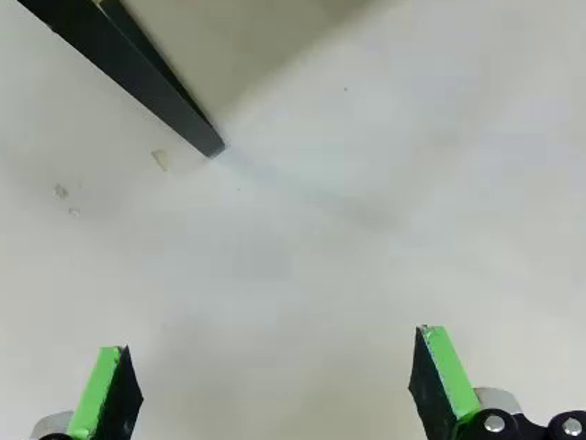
Taking depth into account, what's the distance between the point at <575, 9> and the point at <239, 236>? No need to be exact.
Answer:
23 cm
Work out how far the point at <554, 9> is from the camera's viewpoint. No need to be exact.
Answer:
24 cm
Give the depth of the point at <575, 9> relative to the camera. No need to be exact.
Answer:
24 cm
what depth is the point at <239, 236> at
No need to be exact.
Answer:
25 cm
